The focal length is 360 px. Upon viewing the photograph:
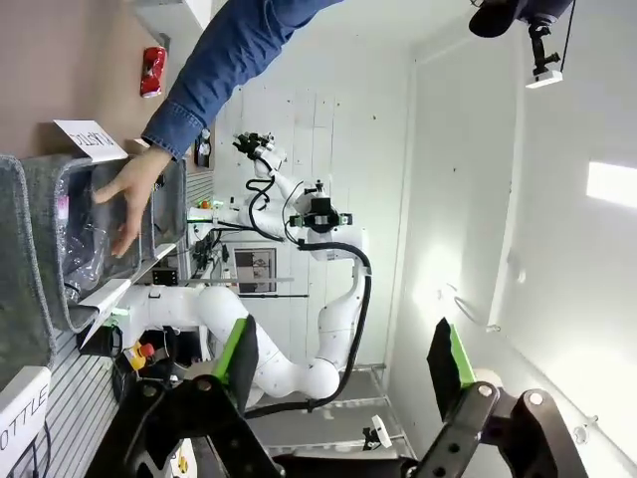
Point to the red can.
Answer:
(152, 70)

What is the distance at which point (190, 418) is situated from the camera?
0.089 meters

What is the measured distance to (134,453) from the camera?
7.0 centimetres
